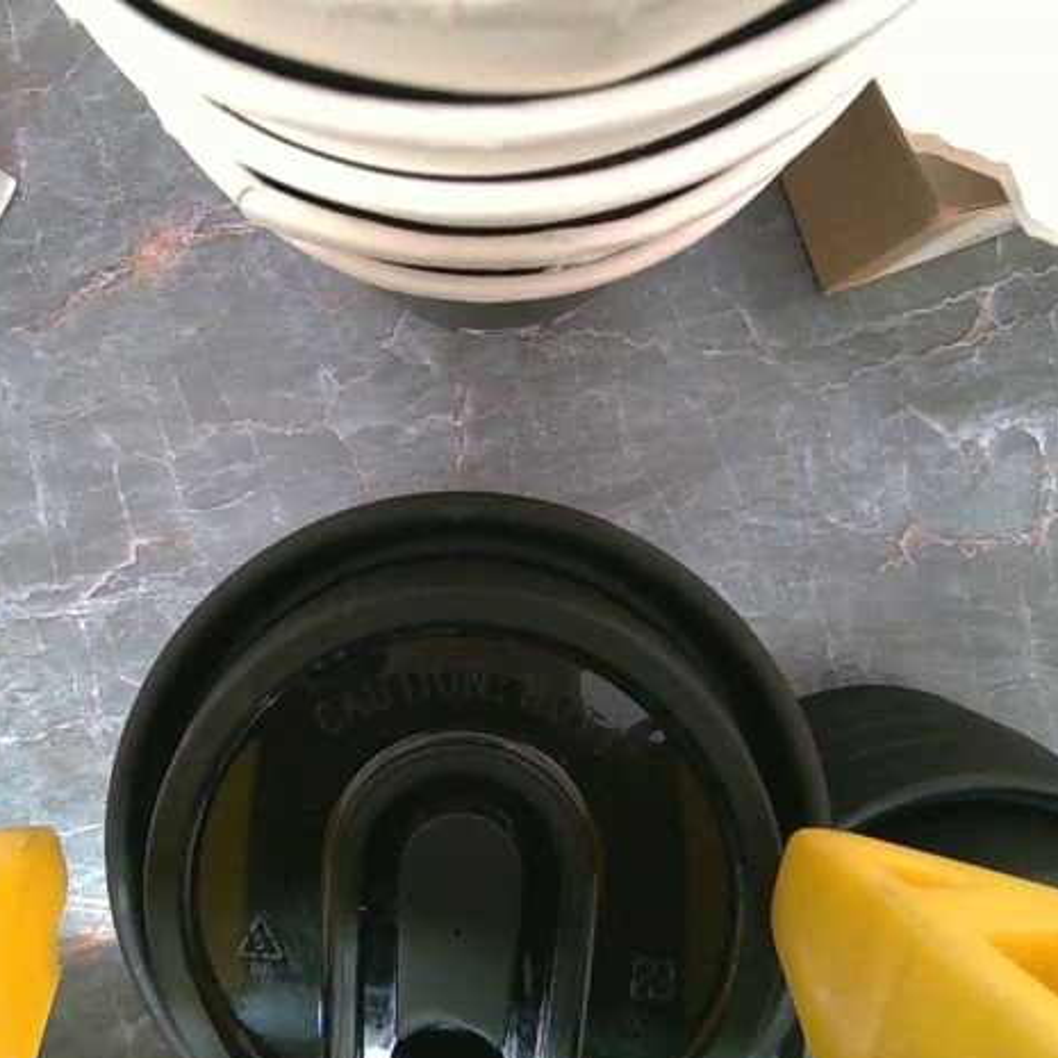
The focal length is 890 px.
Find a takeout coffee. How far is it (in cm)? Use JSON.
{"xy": [458, 842], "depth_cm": 9.5}
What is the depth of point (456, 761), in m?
0.095
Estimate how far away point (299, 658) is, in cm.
9.7
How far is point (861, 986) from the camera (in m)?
0.077
